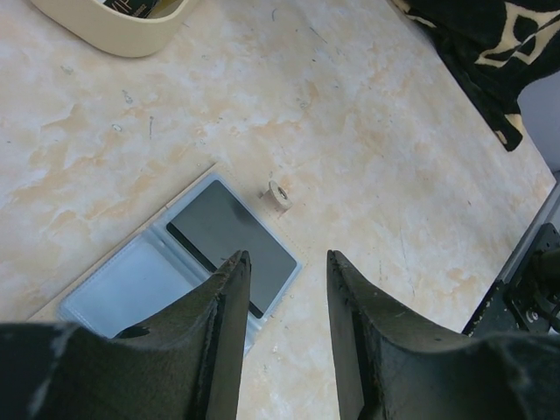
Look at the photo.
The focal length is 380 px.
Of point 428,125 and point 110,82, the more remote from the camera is point 428,125.
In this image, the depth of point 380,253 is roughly 33.9 centimeters.
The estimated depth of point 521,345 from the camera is 3.3 centimeters.
